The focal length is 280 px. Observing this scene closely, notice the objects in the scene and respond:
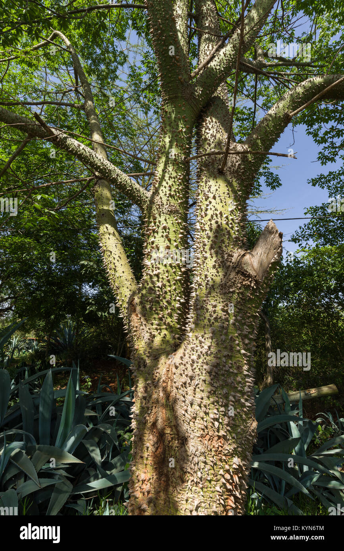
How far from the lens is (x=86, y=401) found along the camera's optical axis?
128 inches

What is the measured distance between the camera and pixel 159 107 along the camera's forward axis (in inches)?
240

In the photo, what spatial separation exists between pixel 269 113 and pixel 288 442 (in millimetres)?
2842

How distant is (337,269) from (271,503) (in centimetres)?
451

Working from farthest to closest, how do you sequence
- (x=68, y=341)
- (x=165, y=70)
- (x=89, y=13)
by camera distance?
1. (x=68, y=341)
2. (x=89, y=13)
3. (x=165, y=70)

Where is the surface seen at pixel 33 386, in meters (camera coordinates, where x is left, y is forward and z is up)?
(2.15, 4.30, -1.72)

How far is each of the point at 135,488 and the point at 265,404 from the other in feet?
6.47

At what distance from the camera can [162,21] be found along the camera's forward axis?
2.12 m

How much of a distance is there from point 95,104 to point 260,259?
23.5ft

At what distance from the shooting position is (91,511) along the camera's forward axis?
2.04 meters

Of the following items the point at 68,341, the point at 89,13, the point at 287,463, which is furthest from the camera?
the point at 68,341

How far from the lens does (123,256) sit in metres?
2.23

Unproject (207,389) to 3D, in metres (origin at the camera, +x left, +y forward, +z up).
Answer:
(-0.18, 1.45, -0.59)

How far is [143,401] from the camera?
5.27 feet

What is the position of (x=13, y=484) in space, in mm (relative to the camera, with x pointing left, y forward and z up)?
(1144, 1998, -1505)

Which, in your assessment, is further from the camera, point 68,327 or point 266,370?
point 68,327

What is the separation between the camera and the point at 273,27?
11.8 feet

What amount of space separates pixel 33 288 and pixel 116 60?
18.1 feet

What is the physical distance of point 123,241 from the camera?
650cm

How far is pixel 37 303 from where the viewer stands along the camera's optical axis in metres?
6.28

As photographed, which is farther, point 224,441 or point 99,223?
point 99,223

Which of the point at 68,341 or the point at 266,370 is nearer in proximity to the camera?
the point at 266,370
